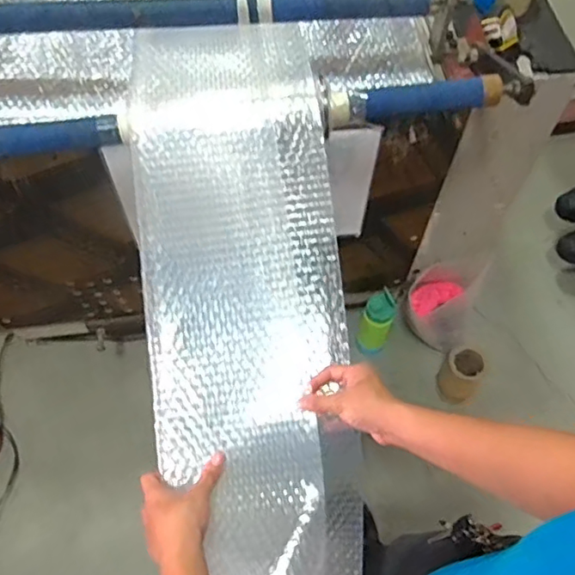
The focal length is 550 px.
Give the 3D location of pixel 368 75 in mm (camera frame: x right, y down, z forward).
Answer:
(123, -311, 843)

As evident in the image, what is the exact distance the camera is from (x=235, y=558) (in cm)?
53.0

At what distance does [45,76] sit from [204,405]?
55.8 cm

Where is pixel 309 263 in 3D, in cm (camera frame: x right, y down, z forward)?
(2.7, -2.5, 63.2)

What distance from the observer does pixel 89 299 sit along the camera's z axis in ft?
4.026

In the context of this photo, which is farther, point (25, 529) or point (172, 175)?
point (25, 529)

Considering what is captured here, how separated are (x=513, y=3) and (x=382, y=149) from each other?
12.21 inches

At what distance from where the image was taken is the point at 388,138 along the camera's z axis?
904 mm

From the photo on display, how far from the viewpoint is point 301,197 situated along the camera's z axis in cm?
65.3

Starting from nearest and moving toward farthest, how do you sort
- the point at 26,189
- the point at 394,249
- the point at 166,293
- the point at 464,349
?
the point at 166,293
the point at 26,189
the point at 394,249
the point at 464,349

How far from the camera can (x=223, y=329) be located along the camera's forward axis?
2.034ft

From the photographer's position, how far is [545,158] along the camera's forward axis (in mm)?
1622

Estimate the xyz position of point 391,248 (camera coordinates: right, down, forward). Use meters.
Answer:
(0.225, -0.078, 1.180)

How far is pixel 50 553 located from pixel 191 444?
82.5 cm

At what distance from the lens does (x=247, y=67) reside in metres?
0.771

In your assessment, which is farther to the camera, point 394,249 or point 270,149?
point 394,249

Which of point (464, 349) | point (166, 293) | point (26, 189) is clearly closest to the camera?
point (166, 293)

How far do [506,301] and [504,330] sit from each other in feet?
0.260

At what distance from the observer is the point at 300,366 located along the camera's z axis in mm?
613

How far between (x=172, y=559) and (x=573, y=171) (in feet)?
5.181

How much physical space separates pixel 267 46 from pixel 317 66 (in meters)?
0.100

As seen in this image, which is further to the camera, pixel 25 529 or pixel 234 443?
pixel 25 529

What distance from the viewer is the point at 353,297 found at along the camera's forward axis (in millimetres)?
1275
